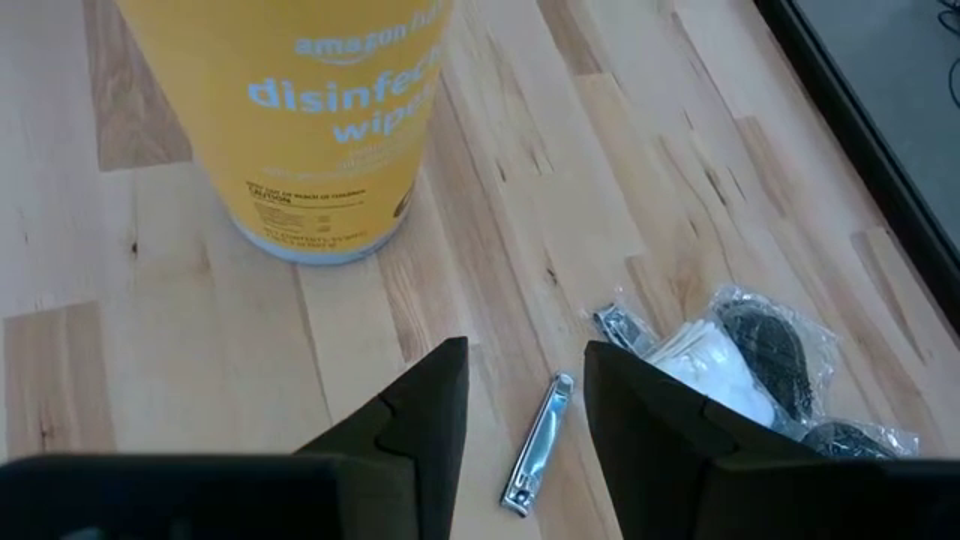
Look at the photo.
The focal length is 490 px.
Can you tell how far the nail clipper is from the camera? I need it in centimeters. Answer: 26 cm
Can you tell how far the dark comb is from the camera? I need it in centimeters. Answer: 31 cm
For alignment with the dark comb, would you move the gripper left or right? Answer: right
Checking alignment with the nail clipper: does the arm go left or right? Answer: right
